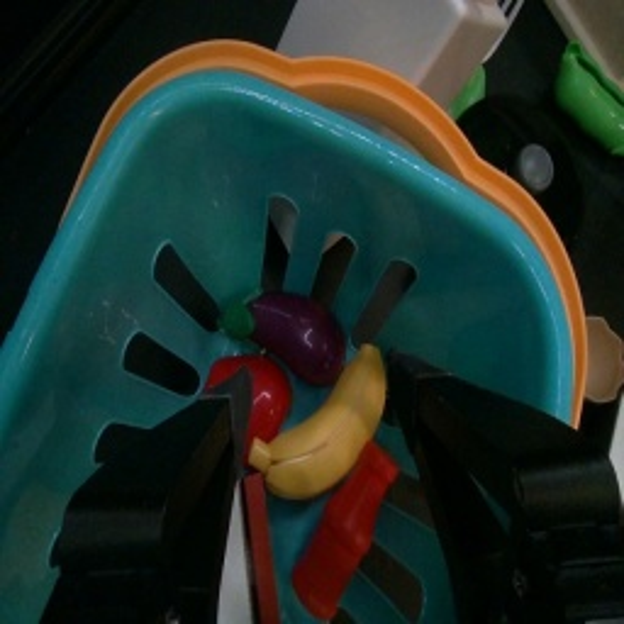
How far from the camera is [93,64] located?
0.321 m

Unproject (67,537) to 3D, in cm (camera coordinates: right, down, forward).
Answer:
(-4.5, 3.0, 6.9)

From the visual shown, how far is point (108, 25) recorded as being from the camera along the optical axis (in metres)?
0.328

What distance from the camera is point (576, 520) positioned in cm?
7.1

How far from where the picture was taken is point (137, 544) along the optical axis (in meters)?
0.069

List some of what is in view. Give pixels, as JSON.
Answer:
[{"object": "teal basket", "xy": [147, 244]}, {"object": "banana", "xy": [332, 427]}, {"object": "purple eggplant", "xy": [298, 325]}]

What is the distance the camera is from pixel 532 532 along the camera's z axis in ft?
0.231

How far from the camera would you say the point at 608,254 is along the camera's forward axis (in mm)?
345

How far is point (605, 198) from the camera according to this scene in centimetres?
35.3

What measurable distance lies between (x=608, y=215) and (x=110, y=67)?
45.6cm

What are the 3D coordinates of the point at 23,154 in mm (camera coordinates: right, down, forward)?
(-232, -96, 302)

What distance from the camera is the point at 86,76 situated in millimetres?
319
